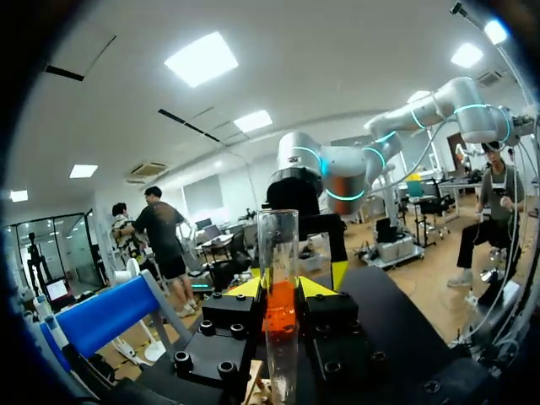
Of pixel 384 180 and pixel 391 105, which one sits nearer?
pixel 384 180

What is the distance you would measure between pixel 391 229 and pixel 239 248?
204.7 cm

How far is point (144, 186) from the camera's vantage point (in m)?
4.108

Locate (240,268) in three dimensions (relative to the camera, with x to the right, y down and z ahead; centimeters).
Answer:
(-51.4, 76.5, 227.1)

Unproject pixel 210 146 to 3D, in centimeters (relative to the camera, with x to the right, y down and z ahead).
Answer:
(-146.8, -140.4, 349.4)

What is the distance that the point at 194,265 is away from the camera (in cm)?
264.4

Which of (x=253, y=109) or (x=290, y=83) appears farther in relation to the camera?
(x=253, y=109)

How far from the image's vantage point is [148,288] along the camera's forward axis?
0.248 metres

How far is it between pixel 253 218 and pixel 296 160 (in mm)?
4381

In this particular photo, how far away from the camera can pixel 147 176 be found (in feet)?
11.744

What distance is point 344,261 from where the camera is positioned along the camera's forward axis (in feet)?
0.664

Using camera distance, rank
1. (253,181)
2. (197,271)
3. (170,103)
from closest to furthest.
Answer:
(170,103), (197,271), (253,181)

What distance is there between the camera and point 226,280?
245.7 centimetres

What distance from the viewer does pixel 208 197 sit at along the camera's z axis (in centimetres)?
557.4

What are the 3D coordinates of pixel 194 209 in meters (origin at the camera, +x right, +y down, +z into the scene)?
(-2.885, -0.060, 5.685)

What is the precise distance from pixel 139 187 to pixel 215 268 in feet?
12.930

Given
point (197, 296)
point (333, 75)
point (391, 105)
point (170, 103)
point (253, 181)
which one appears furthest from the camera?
point (253, 181)

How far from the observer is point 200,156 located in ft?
12.653

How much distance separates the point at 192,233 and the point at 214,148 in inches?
78.42

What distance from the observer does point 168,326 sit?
1.515 metres

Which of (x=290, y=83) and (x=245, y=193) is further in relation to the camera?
(x=245, y=193)

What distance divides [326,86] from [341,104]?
812 millimetres

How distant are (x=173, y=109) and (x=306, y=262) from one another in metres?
2.805
